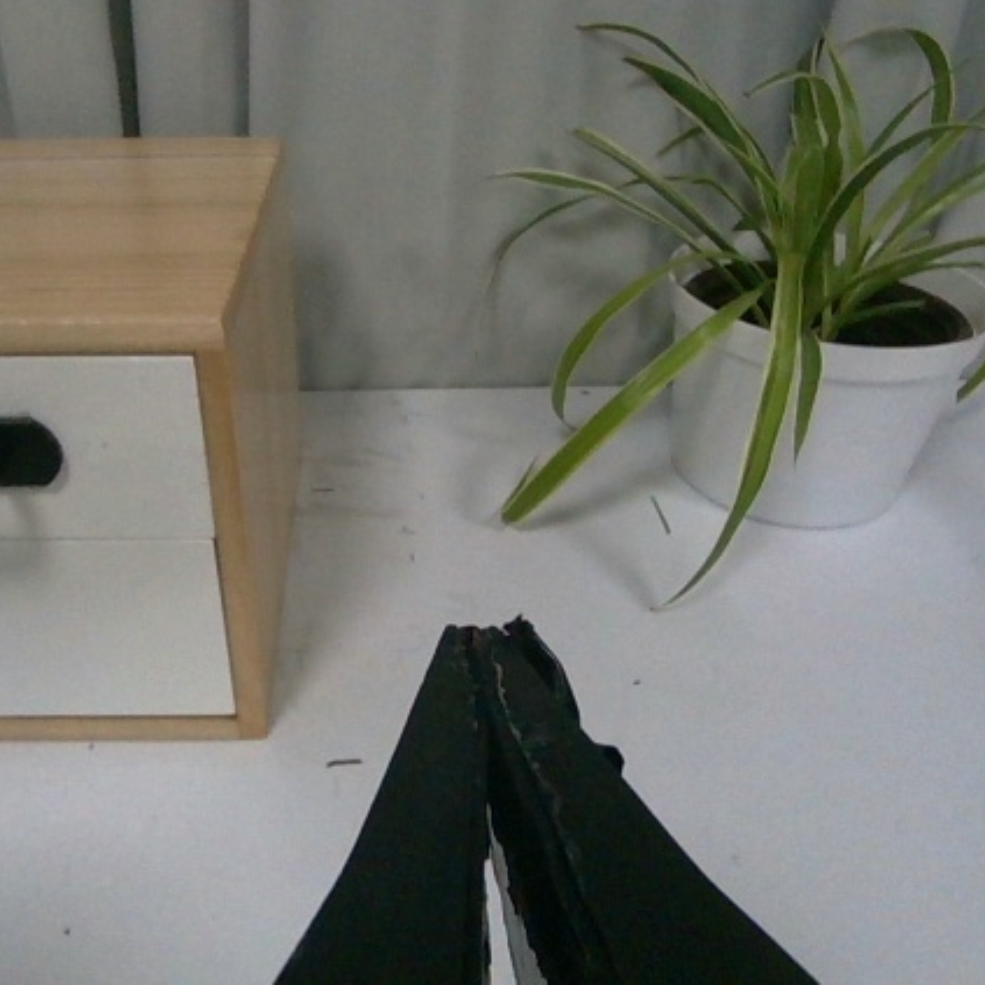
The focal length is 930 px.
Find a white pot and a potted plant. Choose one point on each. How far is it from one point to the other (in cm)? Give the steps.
White pot: at (881, 401), depth ≈ 49.1 cm
Potted plant: at (844, 292), depth ≈ 52.9 cm
Offset across the image ≈ 6.4 cm
Depth offset = 52.9 - 49.1 = 3.8 cm
Total distance = √(offset across the image² + depth offset²) = √(6.4² + 3.8²) = 7.4 cm
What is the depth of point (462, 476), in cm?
60.4
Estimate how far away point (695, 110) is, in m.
0.571
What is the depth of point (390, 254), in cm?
63.2
